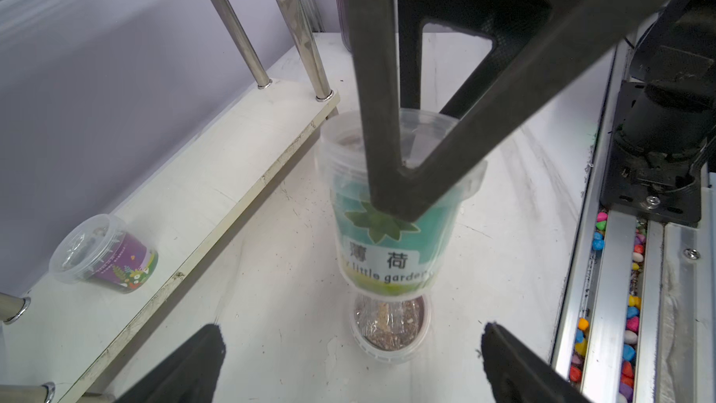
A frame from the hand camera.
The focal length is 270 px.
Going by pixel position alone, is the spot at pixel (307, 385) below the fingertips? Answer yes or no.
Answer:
Yes
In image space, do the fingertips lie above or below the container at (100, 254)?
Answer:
Below
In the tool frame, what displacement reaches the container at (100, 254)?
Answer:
25.1 centimetres left, 8.3 centimetres down, 14.4 centimetres forward
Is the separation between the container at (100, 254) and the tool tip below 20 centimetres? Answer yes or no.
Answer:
No
